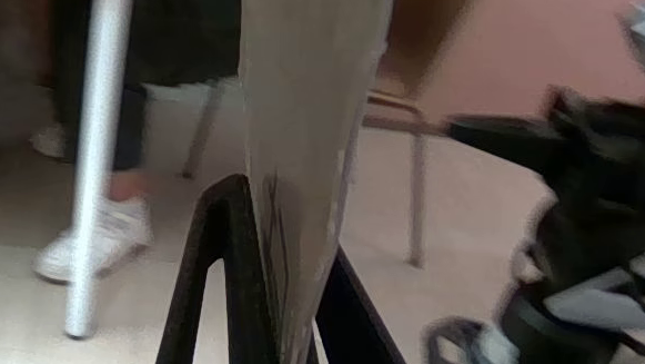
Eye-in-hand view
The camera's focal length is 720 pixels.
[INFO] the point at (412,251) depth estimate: 73.0 inches
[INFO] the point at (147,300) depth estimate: 55.7 inches
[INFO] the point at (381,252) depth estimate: 71.8 inches
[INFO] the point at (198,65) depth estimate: 49.1 inches
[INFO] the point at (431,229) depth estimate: 78.3 inches
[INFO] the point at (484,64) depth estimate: 96.9 inches
